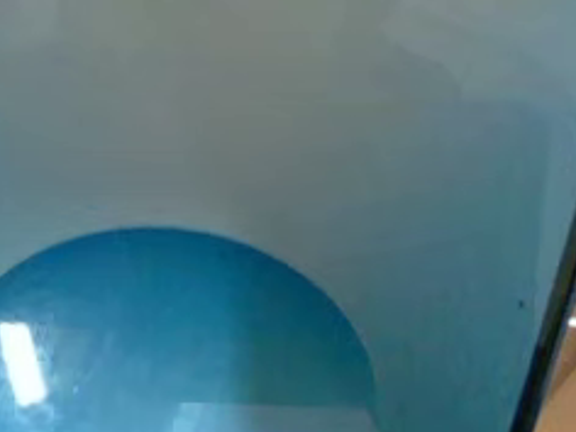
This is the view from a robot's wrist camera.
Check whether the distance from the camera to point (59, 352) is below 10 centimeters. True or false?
true
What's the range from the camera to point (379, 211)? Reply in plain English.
6 centimeters or so.
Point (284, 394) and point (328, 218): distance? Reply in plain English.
2 centimeters
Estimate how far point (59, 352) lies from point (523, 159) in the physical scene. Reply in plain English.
About 4 centimeters, straight-line.
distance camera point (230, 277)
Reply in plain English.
Close to 7 centimeters.
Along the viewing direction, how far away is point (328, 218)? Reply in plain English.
Looks like 6 centimeters.
